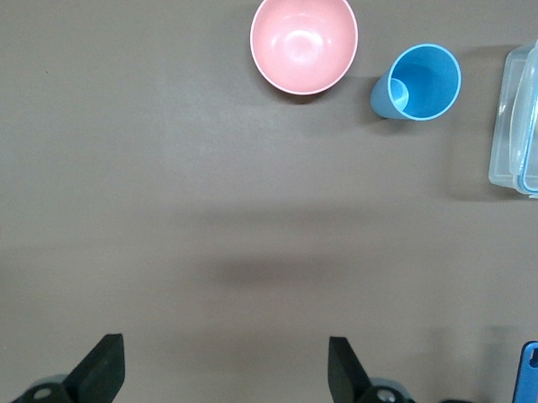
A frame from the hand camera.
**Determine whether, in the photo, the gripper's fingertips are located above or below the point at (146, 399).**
In the photo, the gripper's fingertips are above the point at (146, 399).

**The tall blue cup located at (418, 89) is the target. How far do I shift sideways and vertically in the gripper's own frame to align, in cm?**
The gripper should go 23.8 centimeters right and 19.6 centimeters up.

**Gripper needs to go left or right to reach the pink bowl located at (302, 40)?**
That's right.

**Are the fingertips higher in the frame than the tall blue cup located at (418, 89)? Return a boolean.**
False.

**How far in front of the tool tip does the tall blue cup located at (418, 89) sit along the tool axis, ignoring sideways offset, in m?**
About 0.324 meters, forward only.

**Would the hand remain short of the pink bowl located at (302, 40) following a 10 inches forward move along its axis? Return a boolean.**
true

